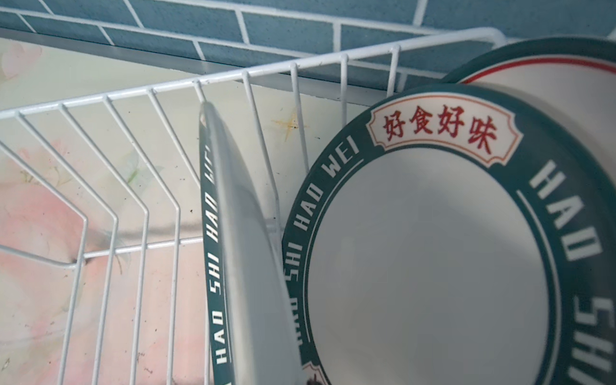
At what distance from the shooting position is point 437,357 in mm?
138

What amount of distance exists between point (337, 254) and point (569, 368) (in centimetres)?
11.4

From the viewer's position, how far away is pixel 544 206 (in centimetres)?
11.6

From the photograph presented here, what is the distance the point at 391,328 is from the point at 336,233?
6.0cm

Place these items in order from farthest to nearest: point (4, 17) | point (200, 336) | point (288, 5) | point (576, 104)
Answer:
point (4, 17) → point (288, 5) → point (200, 336) → point (576, 104)

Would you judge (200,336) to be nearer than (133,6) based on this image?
Yes

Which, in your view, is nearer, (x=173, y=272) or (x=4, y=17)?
(x=173, y=272)

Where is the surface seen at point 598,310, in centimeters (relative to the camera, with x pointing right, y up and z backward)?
(8.3, -3.2, -9.6)

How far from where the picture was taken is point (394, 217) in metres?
0.170

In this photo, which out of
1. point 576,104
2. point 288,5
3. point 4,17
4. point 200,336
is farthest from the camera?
point 4,17

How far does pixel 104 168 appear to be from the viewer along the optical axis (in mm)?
294

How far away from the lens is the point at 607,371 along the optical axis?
0.299 feet

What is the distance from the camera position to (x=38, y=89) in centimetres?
34.1

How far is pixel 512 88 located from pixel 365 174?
0.076 meters

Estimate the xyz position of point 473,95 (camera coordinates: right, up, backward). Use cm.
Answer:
(6.6, 3.6, -13.6)

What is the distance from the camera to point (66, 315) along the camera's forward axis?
239mm

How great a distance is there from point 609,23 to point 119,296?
390 millimetres

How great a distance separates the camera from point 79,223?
0.892 feet

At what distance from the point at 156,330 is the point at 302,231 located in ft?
0.435

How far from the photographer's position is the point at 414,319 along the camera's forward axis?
0.151 m

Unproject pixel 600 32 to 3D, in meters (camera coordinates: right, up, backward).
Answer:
(0.195, 0.100, -0.238)

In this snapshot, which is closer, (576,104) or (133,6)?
(576,104)

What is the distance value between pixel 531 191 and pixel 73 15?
46.8cm
